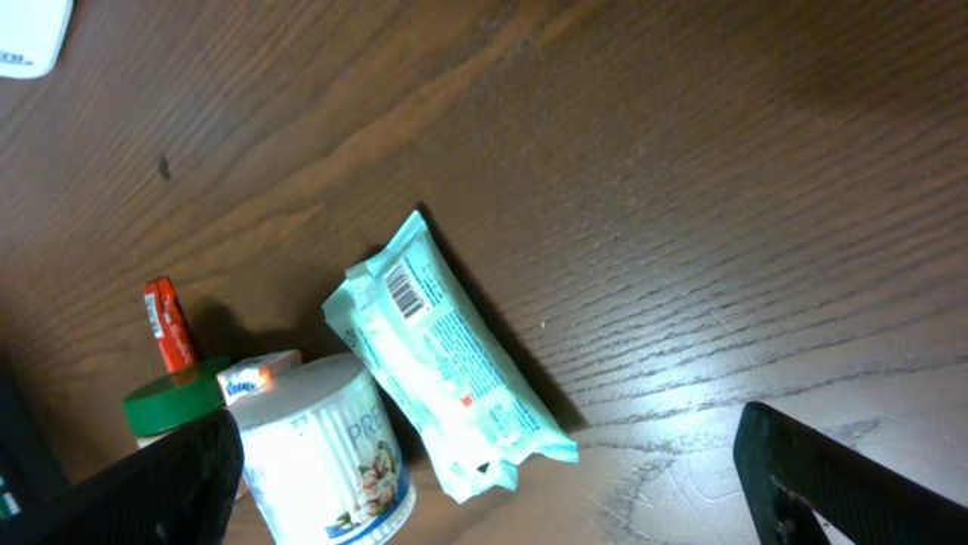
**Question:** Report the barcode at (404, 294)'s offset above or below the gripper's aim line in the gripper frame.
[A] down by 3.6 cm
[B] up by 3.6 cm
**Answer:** [A] down by 3.6 cm

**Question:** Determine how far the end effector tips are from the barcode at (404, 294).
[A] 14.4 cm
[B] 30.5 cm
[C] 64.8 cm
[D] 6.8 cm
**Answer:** [A] 14.4 cm

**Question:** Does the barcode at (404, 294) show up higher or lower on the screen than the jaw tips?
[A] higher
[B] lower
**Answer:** [A] higher

